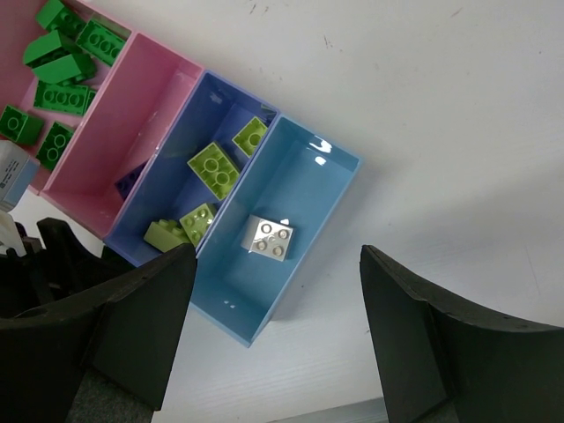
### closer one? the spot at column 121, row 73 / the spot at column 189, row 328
spot at column 121, row 73

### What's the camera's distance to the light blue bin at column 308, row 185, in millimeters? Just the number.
328

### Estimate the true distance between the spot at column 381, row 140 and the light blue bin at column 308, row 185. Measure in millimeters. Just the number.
80

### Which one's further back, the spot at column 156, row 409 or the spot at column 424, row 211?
spot at column 424, row 211

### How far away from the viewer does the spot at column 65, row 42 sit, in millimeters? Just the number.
350

